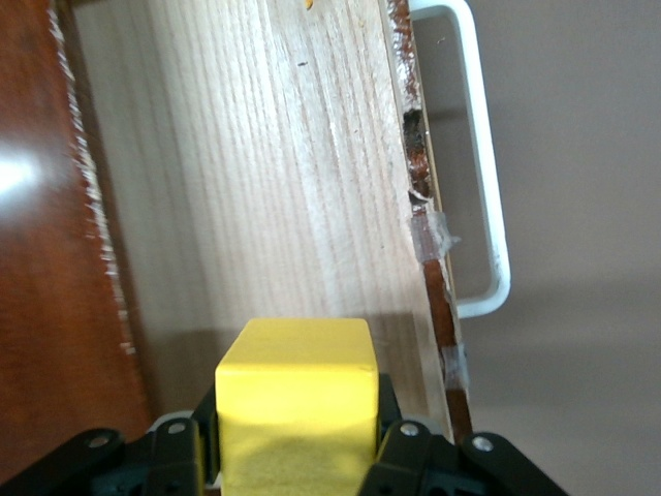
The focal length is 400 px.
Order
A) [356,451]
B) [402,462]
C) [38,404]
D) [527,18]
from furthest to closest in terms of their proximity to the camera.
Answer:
[527,18] → [38,404] → [356,451] → [402,462]

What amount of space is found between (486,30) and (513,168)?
11.4 cm

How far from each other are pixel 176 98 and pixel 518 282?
0.978ft

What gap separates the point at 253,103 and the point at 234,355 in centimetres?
14.9

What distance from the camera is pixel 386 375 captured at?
0.493 feet

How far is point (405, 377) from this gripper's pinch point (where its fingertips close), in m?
0.074

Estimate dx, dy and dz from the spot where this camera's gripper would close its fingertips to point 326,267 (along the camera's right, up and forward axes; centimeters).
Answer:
(0.7, 5.0, 6.0)

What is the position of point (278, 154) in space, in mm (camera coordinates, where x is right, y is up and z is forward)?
(-31, 53, 223)

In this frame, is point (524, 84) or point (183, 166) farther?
point (524, 84)

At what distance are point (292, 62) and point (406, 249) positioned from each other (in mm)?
119

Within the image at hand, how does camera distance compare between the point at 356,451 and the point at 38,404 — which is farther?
the point at 38,404

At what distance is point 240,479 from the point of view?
0.125 meters

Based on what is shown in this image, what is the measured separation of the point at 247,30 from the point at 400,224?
0.137 meters

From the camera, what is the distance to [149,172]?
233 millimetres

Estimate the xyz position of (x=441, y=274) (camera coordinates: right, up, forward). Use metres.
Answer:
(0.049, -0.011, 0.182)

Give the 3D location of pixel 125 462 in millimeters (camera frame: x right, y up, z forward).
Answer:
(-56, -57, 107)

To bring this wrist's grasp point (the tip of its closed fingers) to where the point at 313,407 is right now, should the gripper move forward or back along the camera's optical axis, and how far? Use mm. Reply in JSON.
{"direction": "back", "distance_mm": 41}

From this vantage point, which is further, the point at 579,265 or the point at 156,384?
the point at 579,265

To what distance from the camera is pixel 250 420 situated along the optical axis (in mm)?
123

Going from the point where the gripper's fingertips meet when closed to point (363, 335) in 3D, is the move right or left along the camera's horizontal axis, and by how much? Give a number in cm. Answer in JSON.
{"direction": "right", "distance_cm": 2.2}

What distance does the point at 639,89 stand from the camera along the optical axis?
12.04 inches

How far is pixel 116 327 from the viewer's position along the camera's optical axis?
18.2 cm

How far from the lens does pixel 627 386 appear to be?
33.6 cm

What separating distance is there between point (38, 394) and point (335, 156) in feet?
0.609

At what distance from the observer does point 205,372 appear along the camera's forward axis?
23.3cm

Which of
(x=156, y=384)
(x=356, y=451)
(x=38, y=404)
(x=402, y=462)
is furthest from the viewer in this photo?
(x=156, y=384)

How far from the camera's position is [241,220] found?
9.06 inches
